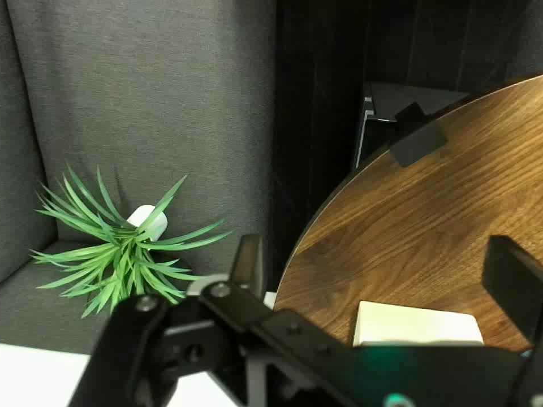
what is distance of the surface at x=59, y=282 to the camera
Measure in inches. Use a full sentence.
From where the picture was taken, the surface at x=59, y=282 is about 44.1 in away.
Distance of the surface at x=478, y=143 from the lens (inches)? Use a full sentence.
From where the picture was taken, the surface at x=478, y=143 is about 15.2 in away.
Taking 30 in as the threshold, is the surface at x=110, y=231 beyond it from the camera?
Yes.
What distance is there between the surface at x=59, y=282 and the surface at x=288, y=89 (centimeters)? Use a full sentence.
Measured in 3D, the distance from the surface at x=59, y=282 to the surface at x=288, y=89 is 88.1 cm.
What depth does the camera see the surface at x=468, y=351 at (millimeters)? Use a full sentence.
The surface at x=468, y=351 lies at roughly 93 mm from the camera.
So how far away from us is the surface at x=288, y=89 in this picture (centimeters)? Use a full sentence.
In camera coordinates, the surface at x=288, y=89 has a depth of 136.6 cm.
